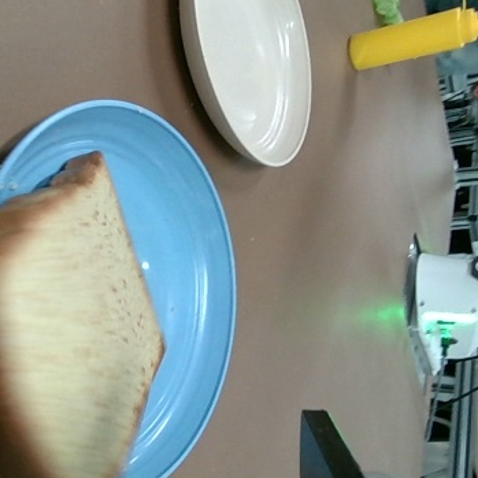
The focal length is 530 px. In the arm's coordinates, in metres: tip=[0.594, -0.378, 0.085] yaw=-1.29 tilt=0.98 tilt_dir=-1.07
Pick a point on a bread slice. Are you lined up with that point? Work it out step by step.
Bread slice: pixel (58, 337)
Going straight down, the gripper lands at: (43, 402)
Gap right in the image ≈ 0.011 m
Gap up in the image ≈ 0.022 m
Image right, in the arm's axes = (cos(yaw), sin(yaw)) = (cos(-1.29), sin(-1.29)) = (0.277, -0.961)
Image up, in the arm's axes = (-sin(yaw), cos(yaw)) = (0.961, 0.277)
Move = gap right × image right + gap up × image up = 0.011 × (0.277, -0.961) + 0.022 × (0.961, 0.277) = (0.024, -0.004) m
Goal = tip + move = (0.594, -0.378) + (0.024, -0.004) = (0.618, -0.382) m
Distance to move = √(0.024² + (-0.004)²) = 0.024 m
Lined up (within 0.02 m)? 0.024 ≥ 0.02, so no
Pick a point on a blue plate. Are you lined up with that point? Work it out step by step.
Blue plate: pixel (177, 222)
Going straight down, the gripper lands at: (43, 402)
Gap right in the image ≈ 0.145 m
Gap up in the image ≈ 0.077 m
Image right, in the arm's axes = (cos(yaw), sin(yaw)) = (cos(-1.29), sin(-1.29)) = (0.277, -0.961)
Image up, in the arm's axes = (-sin(yaw), cos(yaw)) = (0.961, 0.277)
Move = gap right × image right + gap up × image up = 0.145 × (0.277, -0.961) + 0.077 × (0.961, 0.277) = (0.114, -0.118) m
Goal = tip + move = (0.594, -0.378) + (0.114, -0.118) = (0.708, -0.496) m
Distance to move = √(0.114² + (-0.118)²) = 0.164 m
Lined up (within 0.02 m)? 0.164 ≥ 0.02, so no
